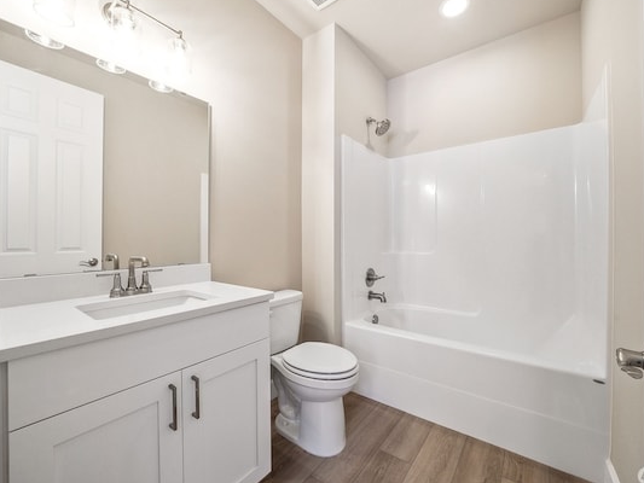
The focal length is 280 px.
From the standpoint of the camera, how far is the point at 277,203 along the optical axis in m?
1.96

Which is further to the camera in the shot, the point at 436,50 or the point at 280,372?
the point at 436,50

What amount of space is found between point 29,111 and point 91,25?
0.45 metres

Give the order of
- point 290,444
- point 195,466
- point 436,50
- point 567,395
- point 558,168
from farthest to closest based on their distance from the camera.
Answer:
point 436,50, point 558,168, point 290,444, point 567,395, point 195,466

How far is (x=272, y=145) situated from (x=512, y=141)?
5.78ft

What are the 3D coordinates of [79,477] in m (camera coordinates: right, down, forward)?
(-0.64, 0.63, 0.78)

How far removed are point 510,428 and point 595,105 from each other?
179 centimetres

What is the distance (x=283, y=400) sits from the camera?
170 cm

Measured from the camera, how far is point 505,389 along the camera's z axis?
1.39 m

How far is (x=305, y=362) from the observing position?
1.46 metres

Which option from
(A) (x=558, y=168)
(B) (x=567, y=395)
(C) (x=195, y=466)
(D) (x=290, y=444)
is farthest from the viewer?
(A) (x=558, y=168)

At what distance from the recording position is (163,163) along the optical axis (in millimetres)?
1434

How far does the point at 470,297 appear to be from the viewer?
2.13m

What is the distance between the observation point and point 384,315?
2.35m

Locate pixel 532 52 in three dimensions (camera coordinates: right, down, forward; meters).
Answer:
(1.55, -1.38, 1.90)

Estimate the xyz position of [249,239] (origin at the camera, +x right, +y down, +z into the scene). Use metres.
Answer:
(-0.45, -0.01, 1.80)

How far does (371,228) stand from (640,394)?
1687mm

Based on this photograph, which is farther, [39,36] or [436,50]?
[436,50]

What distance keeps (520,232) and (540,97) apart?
992mm

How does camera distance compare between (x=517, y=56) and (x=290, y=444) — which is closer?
(x=290, y=444)

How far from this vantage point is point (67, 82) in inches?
45.7

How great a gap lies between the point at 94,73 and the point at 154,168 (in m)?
0.42

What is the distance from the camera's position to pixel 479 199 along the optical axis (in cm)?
210
